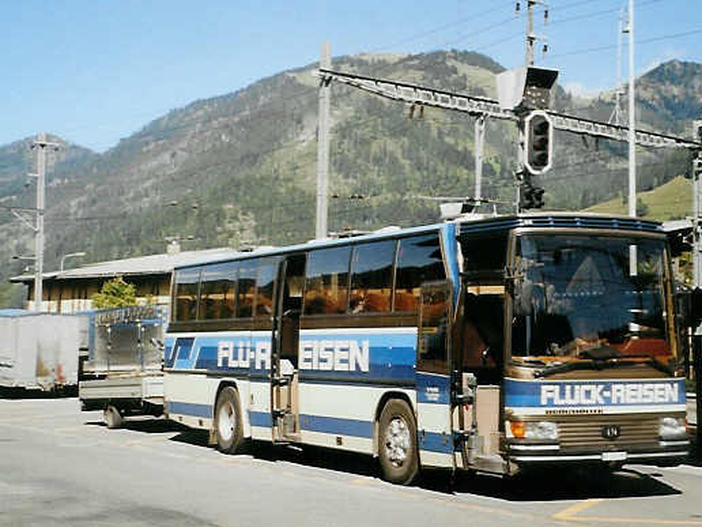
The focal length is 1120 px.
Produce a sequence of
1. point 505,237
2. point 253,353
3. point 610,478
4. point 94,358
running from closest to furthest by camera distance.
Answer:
point 505,237 < point 610,478 < point 253,353 < point 94,358

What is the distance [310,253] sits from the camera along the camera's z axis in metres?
18.7

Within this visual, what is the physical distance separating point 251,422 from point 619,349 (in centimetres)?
833

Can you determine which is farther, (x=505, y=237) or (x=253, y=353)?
(x=253, y=353)

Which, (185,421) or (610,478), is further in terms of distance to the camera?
(185,421)

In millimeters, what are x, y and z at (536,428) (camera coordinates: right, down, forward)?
(2212, 1958, 13389)

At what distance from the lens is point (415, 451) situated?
50.5 ft

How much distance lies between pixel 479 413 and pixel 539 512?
6.05 feet

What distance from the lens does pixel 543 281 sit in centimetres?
1360

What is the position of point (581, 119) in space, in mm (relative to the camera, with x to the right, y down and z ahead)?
(7501, -4685, 36128)

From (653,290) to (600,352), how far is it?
1.18 m

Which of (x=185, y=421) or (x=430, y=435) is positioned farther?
(x=185, y=421)

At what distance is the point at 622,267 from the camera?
14085mm

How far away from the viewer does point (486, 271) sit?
1422cm

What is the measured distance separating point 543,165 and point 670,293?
371 cm

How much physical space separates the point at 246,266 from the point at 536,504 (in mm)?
8780

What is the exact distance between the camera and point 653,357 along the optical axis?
45.9 feet

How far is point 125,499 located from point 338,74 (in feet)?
70.8

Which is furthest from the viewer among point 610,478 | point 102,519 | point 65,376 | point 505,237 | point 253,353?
point 65,376

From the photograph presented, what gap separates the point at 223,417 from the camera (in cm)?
2117

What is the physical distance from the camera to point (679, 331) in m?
14.3

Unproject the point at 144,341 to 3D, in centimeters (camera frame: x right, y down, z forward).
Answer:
(-531, 200, 2925)

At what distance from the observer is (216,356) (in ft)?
70.7
